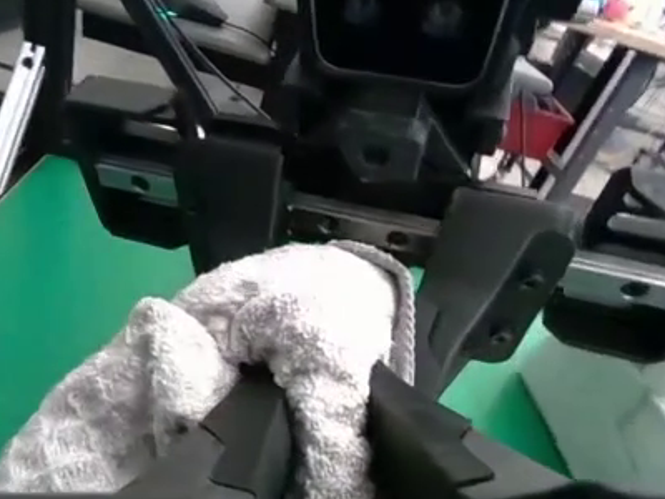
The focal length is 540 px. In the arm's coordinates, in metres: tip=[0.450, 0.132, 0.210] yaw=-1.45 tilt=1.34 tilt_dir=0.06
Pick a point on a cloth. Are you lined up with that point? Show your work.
Cloth: pixel (258, 346)
Spot straight below the gripper: (316, 379)
Error right in the image ≈ -0.015 m
Error up in the image ≈ -0.006 m (as if seen from straight overhead; perspective puts the point's pixel above the landing spot)
Image right, in the arm's axes = (cos(yaw), sin(yaw)) = (cos(-1.45), sin(-1.45)) = (0.121, -0.993)
Image up, in the arm's axes = (-sin(yaw), cos(yaw)) = (0.993, 0.121)
Move = error right × image right + error up × image up = -0.015 × (0.121, -0.993) + (-0.006) × (0.993, 0.121) = (-0.008, 0.014) m
New position = tip + move = (0.450, 0.132) + (-0.008, 0.014) = (0.442, 0.146) m
Length of the move = √((-0.008)² + 0.014²) = 0.016 m
Lined up (within 0.02 m)? 0.016 < 0.02, so yes
